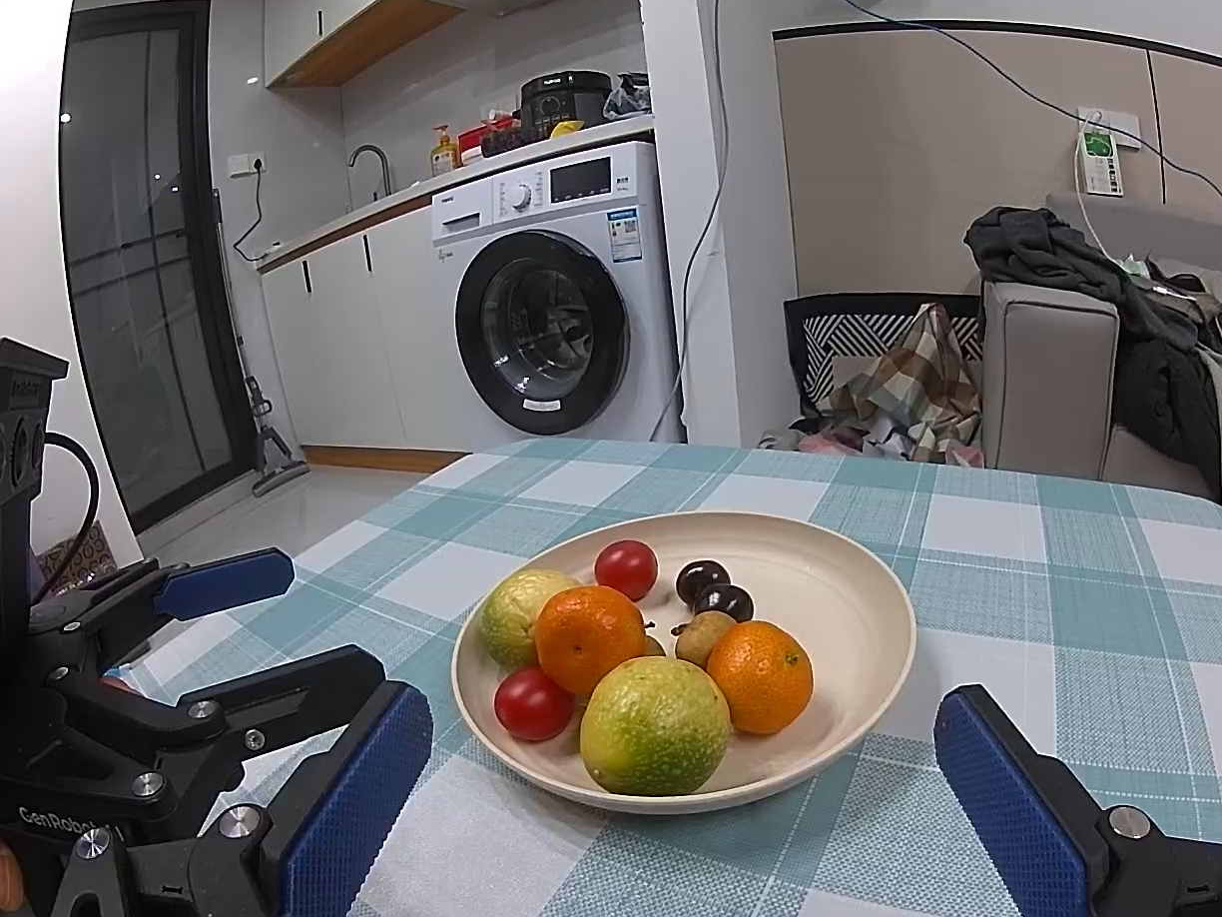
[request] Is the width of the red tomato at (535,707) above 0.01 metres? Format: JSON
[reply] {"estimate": true}
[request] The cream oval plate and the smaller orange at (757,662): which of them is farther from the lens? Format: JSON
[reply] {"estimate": "cream oval plate"}
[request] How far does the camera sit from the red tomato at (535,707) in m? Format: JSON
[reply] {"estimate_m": 0.217}
